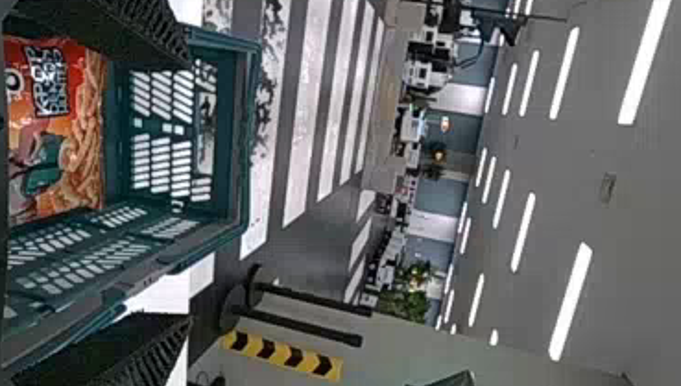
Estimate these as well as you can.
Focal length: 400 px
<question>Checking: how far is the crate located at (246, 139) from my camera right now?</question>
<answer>Around 42.3 centimeters.</answer>
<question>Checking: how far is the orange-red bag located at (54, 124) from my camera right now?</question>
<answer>Around 31.0 centimeters.</answer>
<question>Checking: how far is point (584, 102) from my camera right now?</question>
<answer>Around 469.0 centimeters.</answer>
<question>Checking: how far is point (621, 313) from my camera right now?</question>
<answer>Around 300.7 centimeters.</answer>
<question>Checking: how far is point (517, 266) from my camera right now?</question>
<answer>Around 612.6 centimeters.</answer>
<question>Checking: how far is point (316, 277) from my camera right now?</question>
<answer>Around 486.8 centimeters.</answer>
